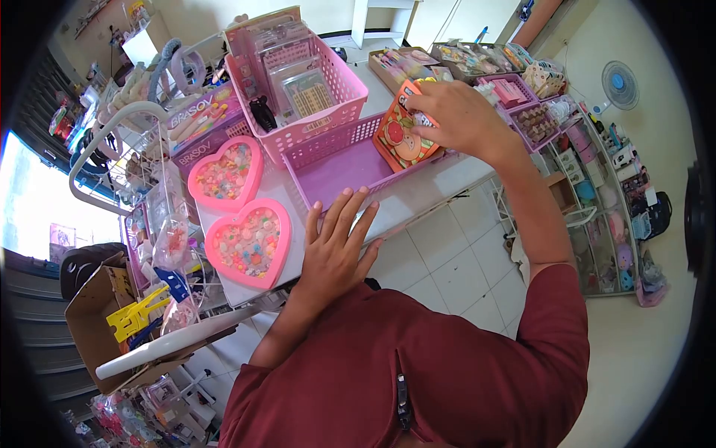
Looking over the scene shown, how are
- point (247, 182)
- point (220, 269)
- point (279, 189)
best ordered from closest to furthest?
point (220, 269)
point (247, 182)
point (279, 189)

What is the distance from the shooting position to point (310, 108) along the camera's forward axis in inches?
14.93

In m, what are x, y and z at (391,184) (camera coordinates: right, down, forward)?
(0.069, -0.061, 0.400)

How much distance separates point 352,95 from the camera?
34.8 centimetres

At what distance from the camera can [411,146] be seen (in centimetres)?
34.9

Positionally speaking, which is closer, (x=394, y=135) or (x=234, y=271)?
(x=234, y=271)

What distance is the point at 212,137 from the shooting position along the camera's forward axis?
329 mm

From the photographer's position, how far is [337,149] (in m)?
0.400

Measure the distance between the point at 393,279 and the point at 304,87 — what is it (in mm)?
1255

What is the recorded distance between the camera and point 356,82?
311mm

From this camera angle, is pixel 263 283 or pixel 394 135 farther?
pixel 394 135

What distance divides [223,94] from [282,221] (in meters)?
0.286

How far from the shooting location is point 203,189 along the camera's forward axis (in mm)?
345

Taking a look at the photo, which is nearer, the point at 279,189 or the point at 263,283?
the point at 263,283

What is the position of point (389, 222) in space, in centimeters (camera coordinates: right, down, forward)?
(6.4, 0.6, 39.6)

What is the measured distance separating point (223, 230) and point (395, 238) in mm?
1202

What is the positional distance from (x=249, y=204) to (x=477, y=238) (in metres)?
1.646

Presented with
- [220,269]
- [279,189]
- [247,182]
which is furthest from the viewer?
[279,189]

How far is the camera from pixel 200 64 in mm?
407

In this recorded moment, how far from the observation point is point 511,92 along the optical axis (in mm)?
449

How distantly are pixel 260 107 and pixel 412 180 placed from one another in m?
0.321

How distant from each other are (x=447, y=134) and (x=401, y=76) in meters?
0.258

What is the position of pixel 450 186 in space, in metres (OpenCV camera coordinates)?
(0.190, -0.064, 0.418)
